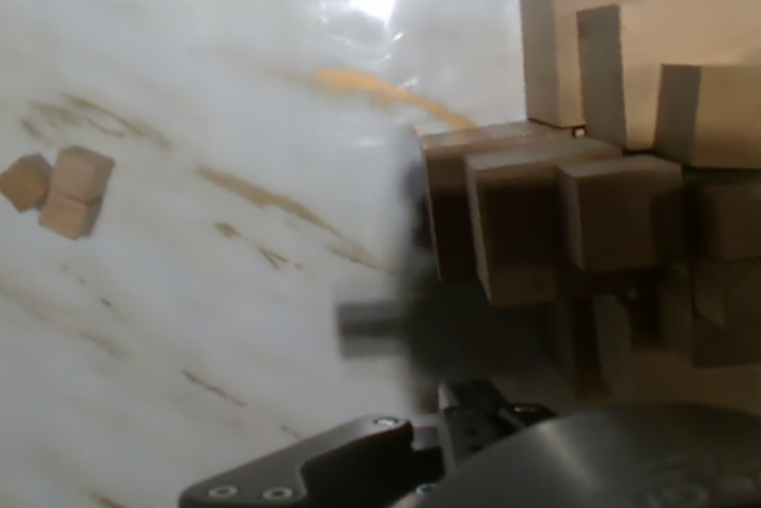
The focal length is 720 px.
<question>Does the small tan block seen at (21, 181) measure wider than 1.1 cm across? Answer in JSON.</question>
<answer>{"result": true}</answer>
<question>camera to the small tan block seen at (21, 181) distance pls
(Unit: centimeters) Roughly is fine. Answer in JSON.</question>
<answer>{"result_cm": 35}</answer>
